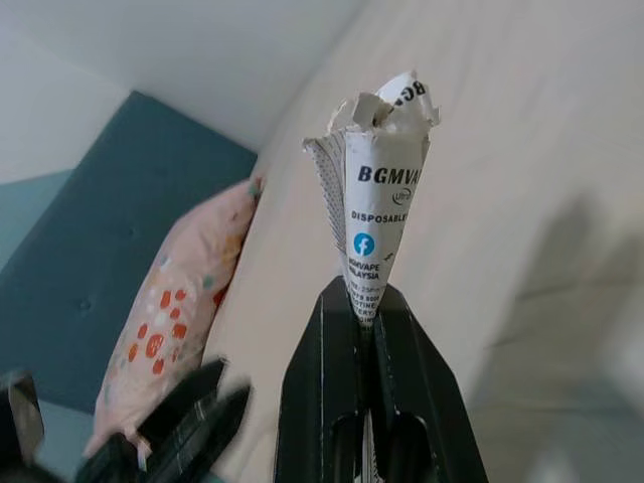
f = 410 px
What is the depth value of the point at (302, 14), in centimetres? Approximately 91.7 cm
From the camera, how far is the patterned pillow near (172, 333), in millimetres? Approximately 870 mm
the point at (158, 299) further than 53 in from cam No
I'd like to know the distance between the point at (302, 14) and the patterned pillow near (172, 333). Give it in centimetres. Approximately 76.5 cm
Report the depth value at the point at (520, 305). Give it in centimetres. Approximately 18.7 cm
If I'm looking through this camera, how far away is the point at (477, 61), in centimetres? Approximately 33.2 cm
